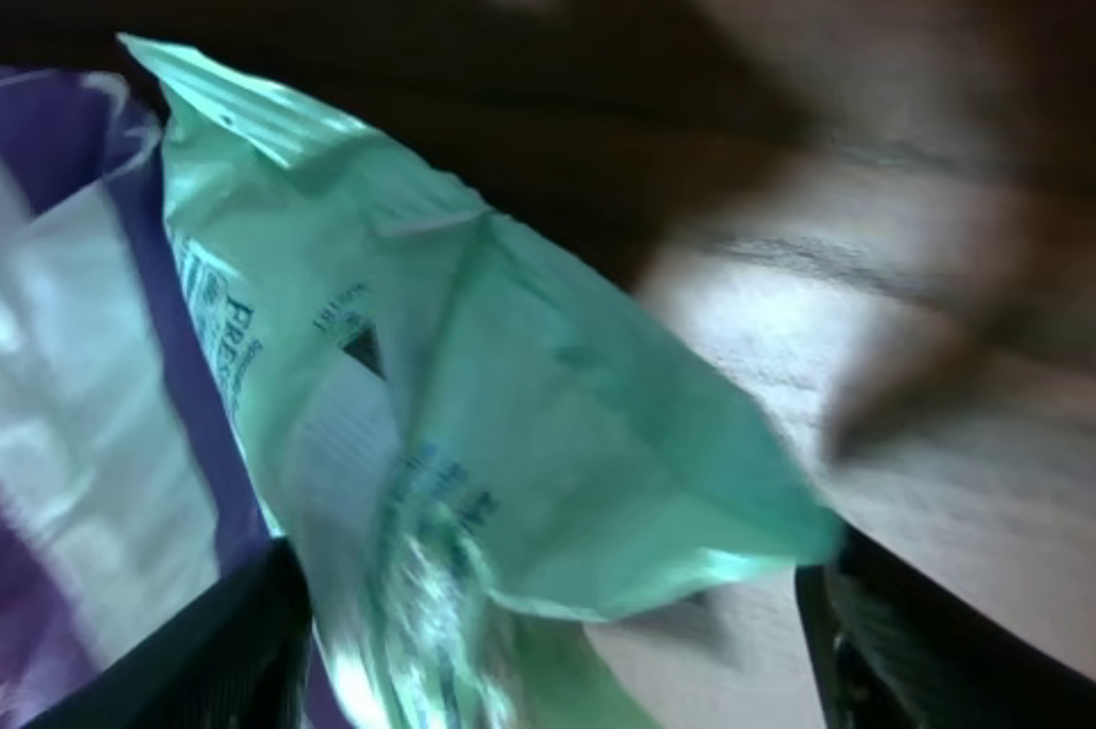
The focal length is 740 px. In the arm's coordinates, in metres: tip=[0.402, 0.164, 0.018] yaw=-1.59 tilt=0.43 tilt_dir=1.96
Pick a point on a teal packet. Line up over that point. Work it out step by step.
Teal packet: at (527, 477)
Where the gripper would land: (606, 439)
Gap right in the image ≈ 0.000 m
Gap up in the image ≈ 0.022 m (measured parallel to the ground, though from here the point appears below the landing spot)
Image right, in the arm's axes = (cos(yaw), sin(yaw)) = (cos(-1.59), sin(-1.59)) = (-0.019, -1.000)
Image up, in the arm's axes = (-sin(yaw), cos(yaw)) = (1.000, -0.019)
Move = gap right × image right + gap up × image up = 0.000 × (-0.019, -1.000) + 0.022 × (1.000, -0.019) = (0.022, 0.000) m
New position = tip + move = (0.402, 0.164) + (0.022, 0.000) = (0.424, 0.164) m
Distance to move = √(0.022² + 0.000²) = 0.022 m
Lined up before moving (within 0.02 m)? 0.022 ≥ 0.02, so no
